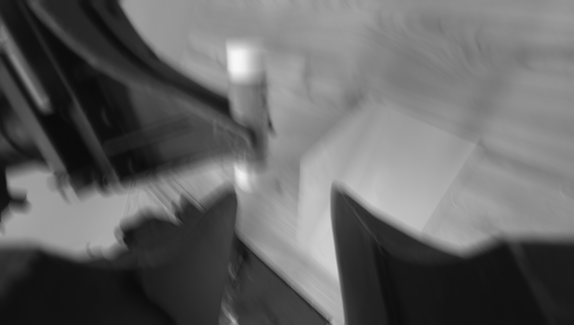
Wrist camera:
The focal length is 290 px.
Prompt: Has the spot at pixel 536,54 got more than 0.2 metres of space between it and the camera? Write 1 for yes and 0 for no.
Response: 1

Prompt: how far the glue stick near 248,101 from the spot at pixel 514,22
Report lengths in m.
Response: 0.288 metres

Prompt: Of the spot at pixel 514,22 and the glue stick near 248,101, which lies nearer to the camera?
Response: the glue stick near 248,101

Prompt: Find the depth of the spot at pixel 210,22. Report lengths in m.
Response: 0.565 metres

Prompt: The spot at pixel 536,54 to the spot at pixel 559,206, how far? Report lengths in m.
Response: 0.136 metres

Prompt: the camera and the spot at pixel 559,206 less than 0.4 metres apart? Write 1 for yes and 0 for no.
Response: 1

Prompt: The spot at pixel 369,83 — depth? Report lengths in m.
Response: 0.359 metres

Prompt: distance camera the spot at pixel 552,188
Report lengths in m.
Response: 0.250 metres

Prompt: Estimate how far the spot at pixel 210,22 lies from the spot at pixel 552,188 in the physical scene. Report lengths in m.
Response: 0.574 metres

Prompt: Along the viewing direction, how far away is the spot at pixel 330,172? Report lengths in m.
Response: 0.375 metres

